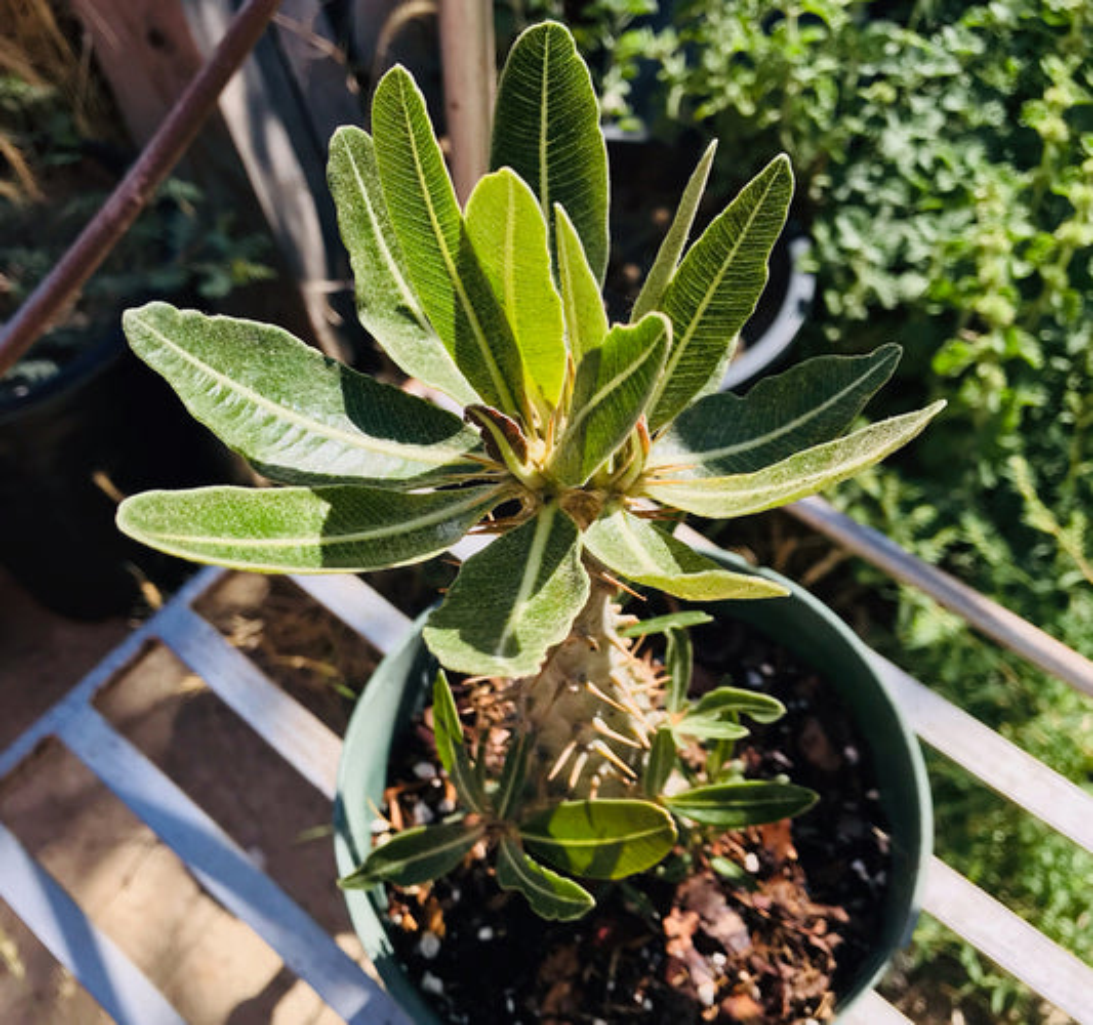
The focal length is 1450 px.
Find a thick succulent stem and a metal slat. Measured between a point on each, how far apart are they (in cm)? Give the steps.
Thick succulent stem: pixel (589, 706), depth ≈ 43.5 cm
Metal slat: pixel (255, 698), depth ≈ 60.0 cm
Gap across the image ≈ 13.4 cm
Depth gap = 60.0 - 43.5 = 16.5 cm
Straight-line distance = sqrt(gap across the image^2 + depth gap^2) = sqrt(13.4^2 + 16.5^2) = 21.3 cm
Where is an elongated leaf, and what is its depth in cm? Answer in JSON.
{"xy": [302, 525], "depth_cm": 35.5}
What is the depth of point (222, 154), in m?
0.788
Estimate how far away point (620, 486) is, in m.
0.387
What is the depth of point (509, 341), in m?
0.375
